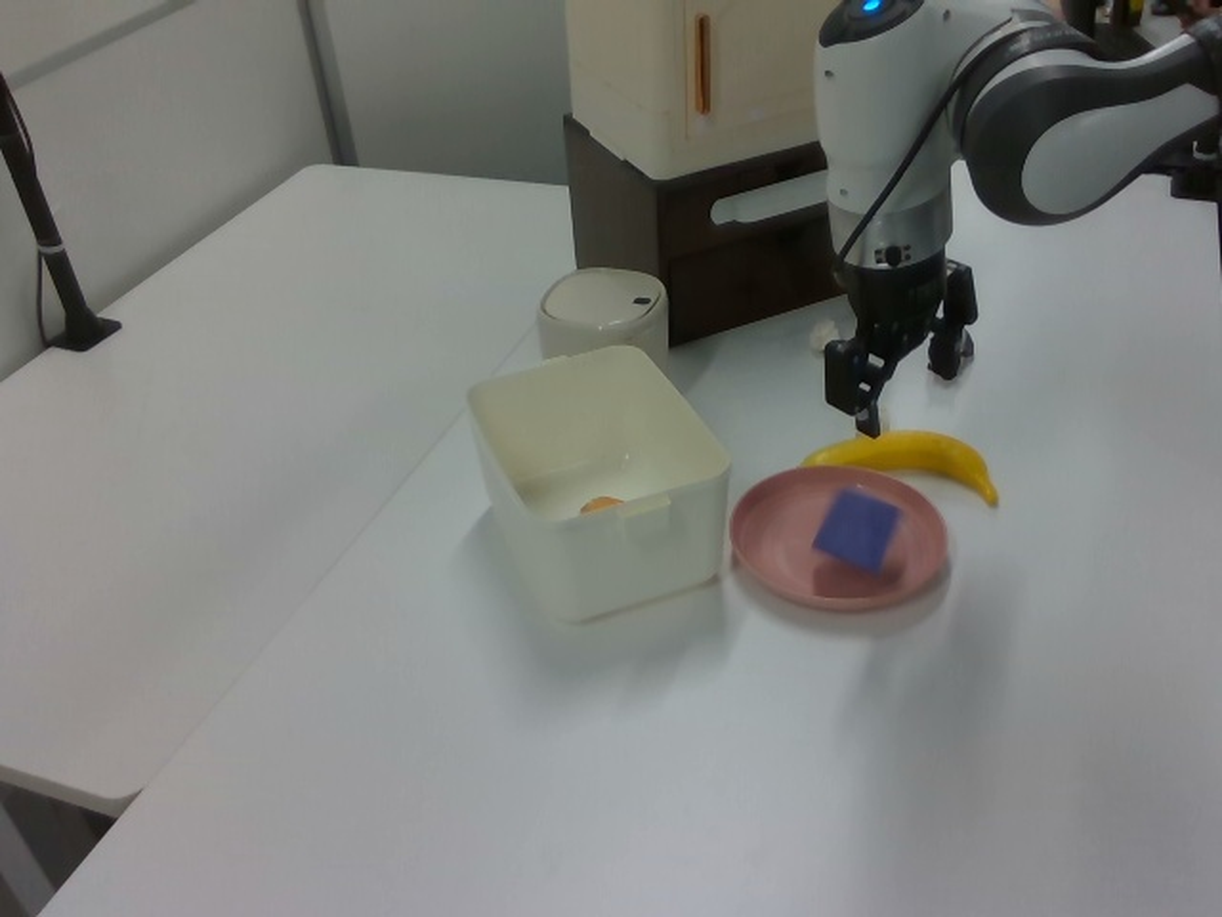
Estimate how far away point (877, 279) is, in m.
0.855
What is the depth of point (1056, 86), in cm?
67.8
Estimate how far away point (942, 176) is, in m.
0.805
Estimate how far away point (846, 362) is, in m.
0.886
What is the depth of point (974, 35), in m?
0.750
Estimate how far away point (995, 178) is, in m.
0.712
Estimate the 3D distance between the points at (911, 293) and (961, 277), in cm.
8.9
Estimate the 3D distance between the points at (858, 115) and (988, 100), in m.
0.083
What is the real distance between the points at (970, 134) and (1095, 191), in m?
0.083
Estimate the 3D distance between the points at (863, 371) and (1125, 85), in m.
0.306
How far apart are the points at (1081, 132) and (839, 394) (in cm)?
29.8
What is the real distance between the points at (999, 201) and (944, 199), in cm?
9.3
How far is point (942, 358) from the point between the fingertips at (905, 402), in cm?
4.8
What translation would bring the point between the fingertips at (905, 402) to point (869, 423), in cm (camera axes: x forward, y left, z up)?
-3.1, 3.7, -1.9
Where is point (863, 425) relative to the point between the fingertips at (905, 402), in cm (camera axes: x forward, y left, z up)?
-3.4, 4.3, -2.0
